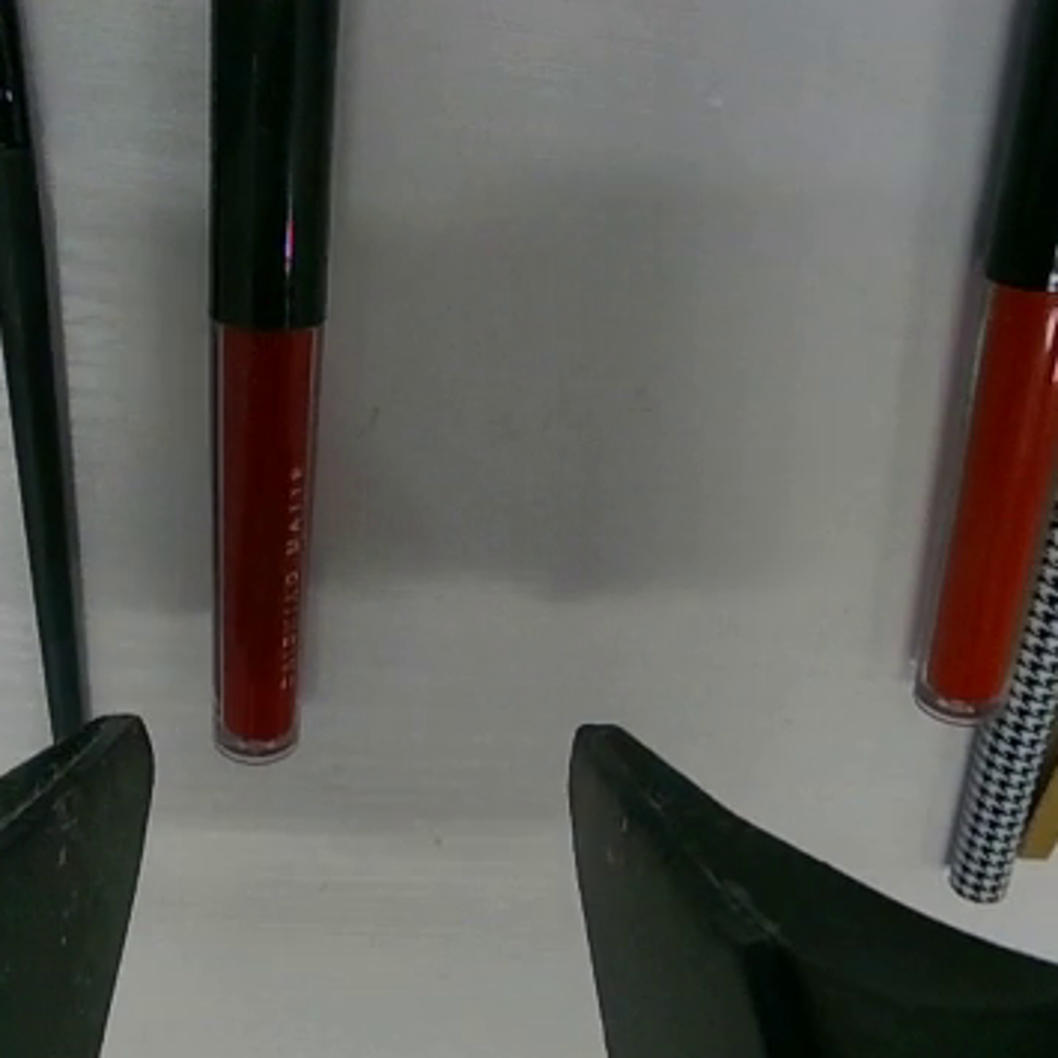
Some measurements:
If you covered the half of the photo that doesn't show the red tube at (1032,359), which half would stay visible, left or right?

right

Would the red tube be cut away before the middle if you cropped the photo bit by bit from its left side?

no

